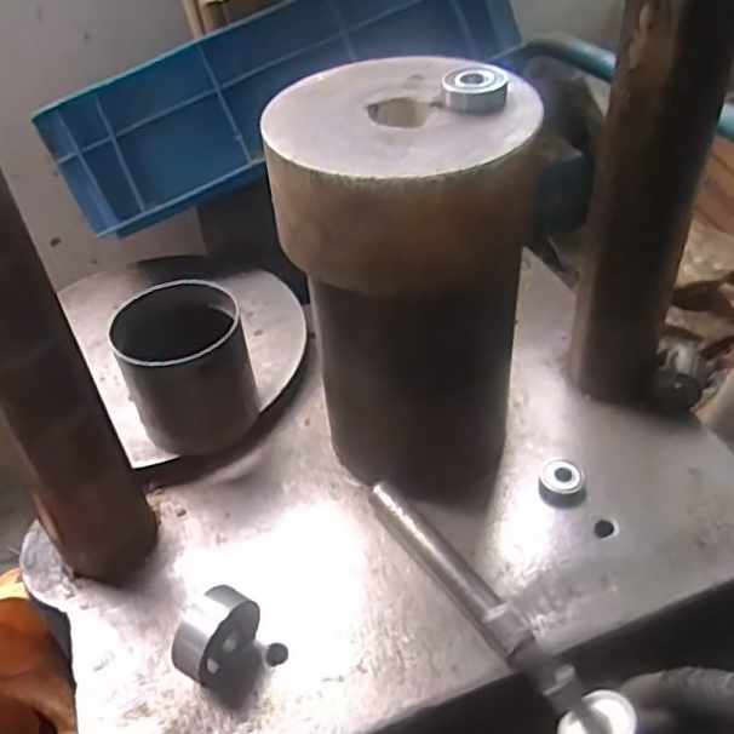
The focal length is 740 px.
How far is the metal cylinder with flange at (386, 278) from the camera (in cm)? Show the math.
Edge pixels: (416, 57), (366, 485)
Actual size: about 27.8 cm
Size in the image = sqrt((416 - 366)^2 + (485 - 57)^2) = 431 px
Depth = focal length * actual size / size in the image = 740 * 27.8 / 431 = 47.7 cm
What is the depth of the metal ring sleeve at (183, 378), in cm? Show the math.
Edge pixels: (163, 284), (206, 455)
Actual size: about 12.8 cm
Size in the image = sqrt((206 - 163)^2 + (455 - 284)^2) = 176 px
Depth = focal length * actual size / size in the image = 740 * 12.8 / 176 = 53.8 cm
